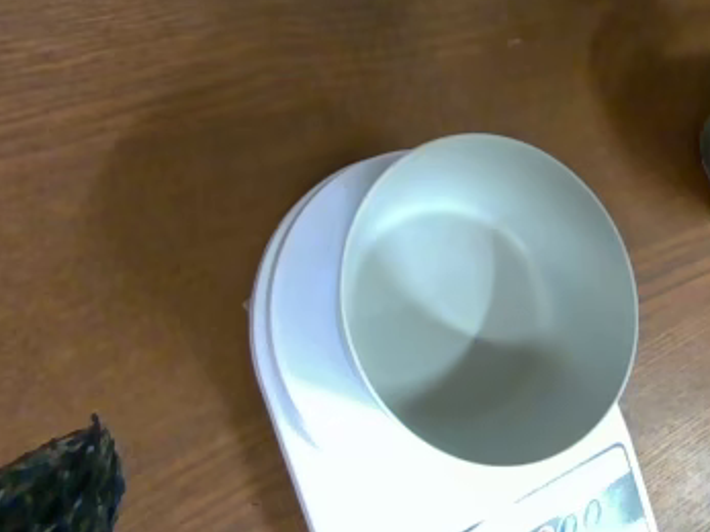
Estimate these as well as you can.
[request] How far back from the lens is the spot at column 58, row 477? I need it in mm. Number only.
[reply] 86
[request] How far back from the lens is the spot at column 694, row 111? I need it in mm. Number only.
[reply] 398
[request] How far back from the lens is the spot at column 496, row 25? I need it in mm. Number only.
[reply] 365
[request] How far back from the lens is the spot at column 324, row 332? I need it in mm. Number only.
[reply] 259
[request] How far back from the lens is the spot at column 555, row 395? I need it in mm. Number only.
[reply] 259
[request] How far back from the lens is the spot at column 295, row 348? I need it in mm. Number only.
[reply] 257
